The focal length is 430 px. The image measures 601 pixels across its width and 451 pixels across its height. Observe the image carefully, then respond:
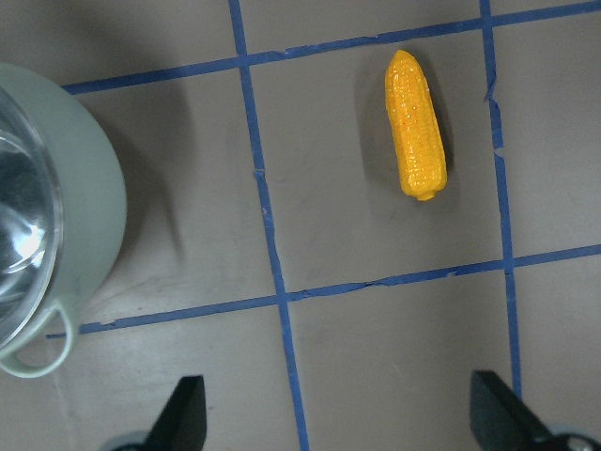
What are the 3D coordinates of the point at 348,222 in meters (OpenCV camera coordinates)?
(0.043, 0.000, 0.438)

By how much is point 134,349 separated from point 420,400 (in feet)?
1.014

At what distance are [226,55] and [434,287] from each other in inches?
12.17

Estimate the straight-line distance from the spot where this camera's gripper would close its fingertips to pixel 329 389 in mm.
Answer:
327

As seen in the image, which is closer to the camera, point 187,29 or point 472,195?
point 187,29

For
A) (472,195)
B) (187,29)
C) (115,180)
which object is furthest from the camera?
(472,195)

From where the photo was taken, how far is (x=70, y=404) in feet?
1.520

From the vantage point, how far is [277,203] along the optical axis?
1.426 ft

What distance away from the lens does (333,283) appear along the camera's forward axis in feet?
1.468

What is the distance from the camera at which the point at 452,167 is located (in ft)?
1.417

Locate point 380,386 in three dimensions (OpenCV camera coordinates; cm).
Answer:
(8.0, 17.6, 46.5)

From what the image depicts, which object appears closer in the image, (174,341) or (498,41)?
(498,41)

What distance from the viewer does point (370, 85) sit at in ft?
1.375

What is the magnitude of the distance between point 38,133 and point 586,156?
48.1cm

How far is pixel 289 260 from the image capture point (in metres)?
0.443

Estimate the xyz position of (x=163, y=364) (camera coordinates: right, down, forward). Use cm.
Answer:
(-15.0, 14.9, 45.8)

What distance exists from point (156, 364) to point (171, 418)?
0.374 metres

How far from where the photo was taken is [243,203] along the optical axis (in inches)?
17.09

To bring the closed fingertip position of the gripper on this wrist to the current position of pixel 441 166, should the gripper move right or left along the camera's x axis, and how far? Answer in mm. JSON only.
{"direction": "right", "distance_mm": 112}

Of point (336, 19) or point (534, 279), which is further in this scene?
point (534, 279)

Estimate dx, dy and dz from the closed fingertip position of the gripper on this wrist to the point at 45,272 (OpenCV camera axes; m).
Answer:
(-0.193, -0.026, 0.142)

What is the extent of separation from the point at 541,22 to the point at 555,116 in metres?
0.090

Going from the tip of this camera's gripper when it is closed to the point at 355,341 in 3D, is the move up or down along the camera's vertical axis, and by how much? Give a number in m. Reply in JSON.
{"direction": "down", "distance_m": 0.065}

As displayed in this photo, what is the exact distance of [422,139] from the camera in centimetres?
38.8

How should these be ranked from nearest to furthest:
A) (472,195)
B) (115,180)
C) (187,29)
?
(115,180) → (187,29) → (472,195)

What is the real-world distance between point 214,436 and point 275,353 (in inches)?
4.58

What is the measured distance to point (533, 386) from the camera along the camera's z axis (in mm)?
467
